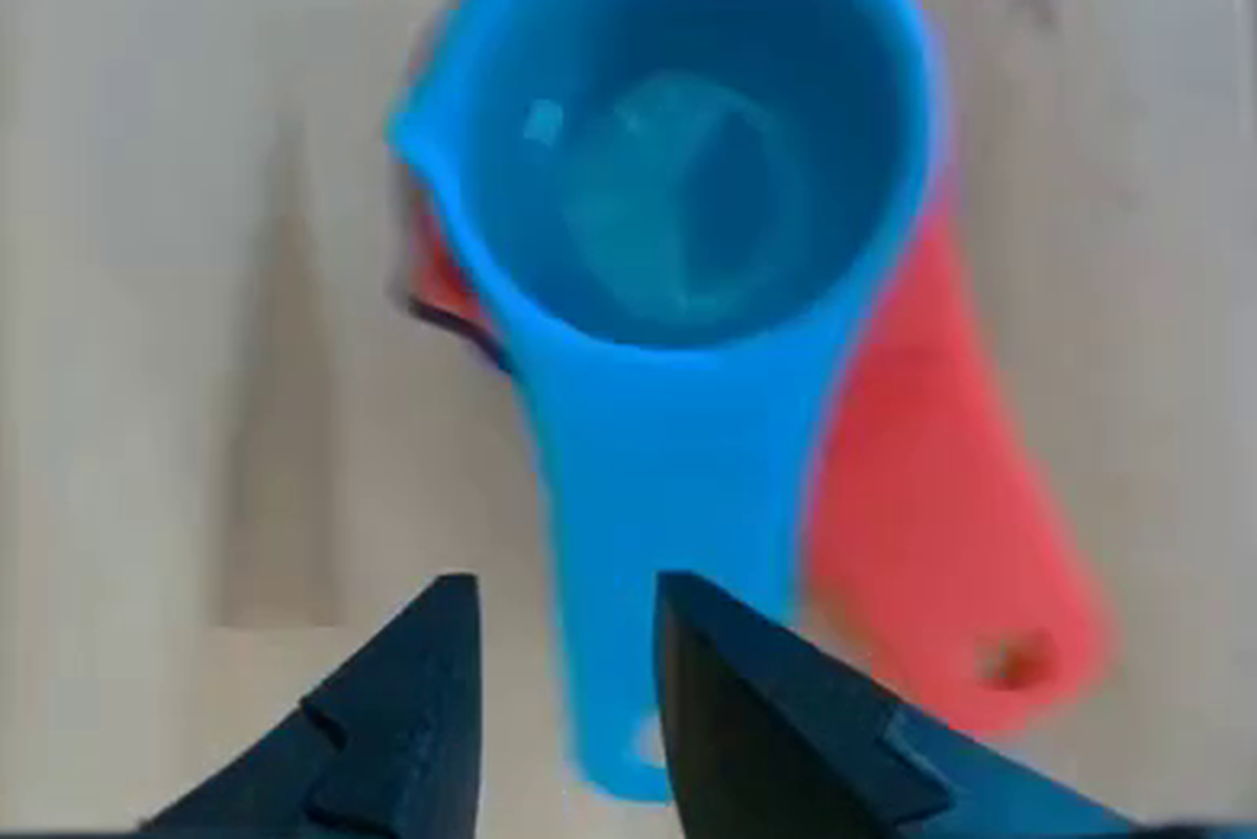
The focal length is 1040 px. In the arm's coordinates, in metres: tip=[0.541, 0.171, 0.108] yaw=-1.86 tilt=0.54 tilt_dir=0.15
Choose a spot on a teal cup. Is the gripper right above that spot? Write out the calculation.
Teal cup: pixel (670, 130)
Going straight down, the gripper lands at: (623, 602)
Offset right in the picture ≈ 0.007 m
Offset up in the picture ≈ 0.079 m
Picture right, in the arm's axes = (cos(yaw), sin(yaw)) = (cos(-1.86), sin(-1.86)) = (-0.285, -0.958)
Picture up, in the arm's axes = (-sin(yaw), cos(yaw)) = (0.958, -0.285)
Move = offset right × picture right + offset up × picture up = 0.007 × (-0.285, -0.958) + 0.079 × (0.958, -0.285) = (0.074, -0.029) m
Target = tip + move = (0.541, 0.171) + (0.074, -0.029) = (0.615, 0.142) m
Length of the move = √(0.074² + (-0.029)²) = 0.079 m
Lined up (within 0.02 m)? 0.079 ≥ 0.02, so no
